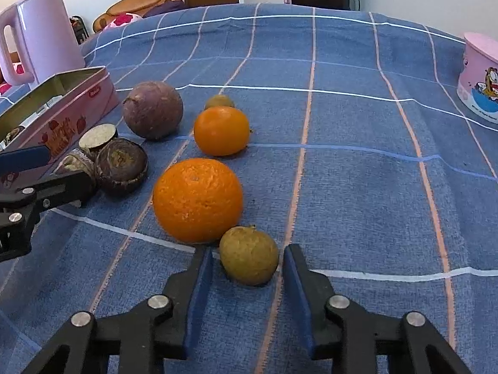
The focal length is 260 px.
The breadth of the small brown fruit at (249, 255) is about 3 cm.
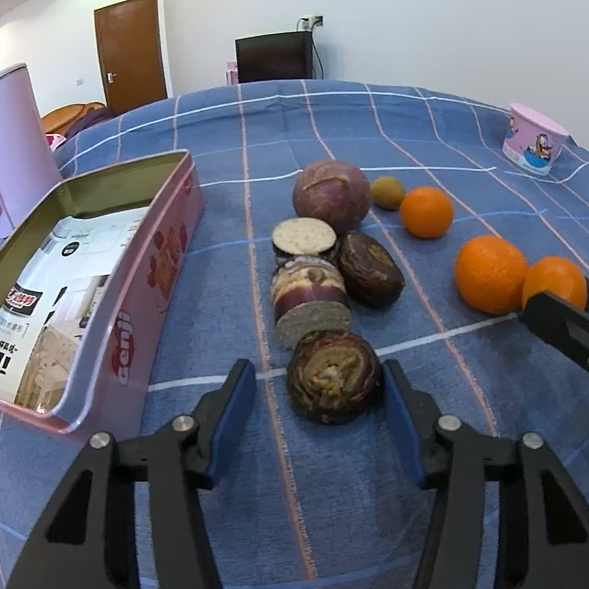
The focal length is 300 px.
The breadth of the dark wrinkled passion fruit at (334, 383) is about 3 cm.
